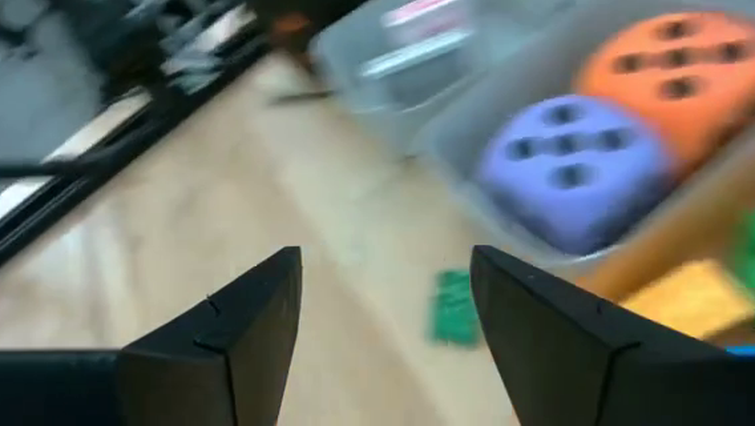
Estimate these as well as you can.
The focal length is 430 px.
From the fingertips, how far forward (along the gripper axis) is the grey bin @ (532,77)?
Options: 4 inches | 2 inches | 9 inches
9 inches
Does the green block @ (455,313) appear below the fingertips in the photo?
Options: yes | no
yes
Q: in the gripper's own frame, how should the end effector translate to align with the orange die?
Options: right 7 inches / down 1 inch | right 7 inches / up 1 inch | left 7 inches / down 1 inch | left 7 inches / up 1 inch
right 7 inches / up 1 inch
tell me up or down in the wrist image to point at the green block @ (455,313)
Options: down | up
down
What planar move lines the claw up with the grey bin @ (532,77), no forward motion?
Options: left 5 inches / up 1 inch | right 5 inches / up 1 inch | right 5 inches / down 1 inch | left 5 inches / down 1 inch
right 5 inches / up 1 inch
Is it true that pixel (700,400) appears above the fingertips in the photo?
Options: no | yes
no
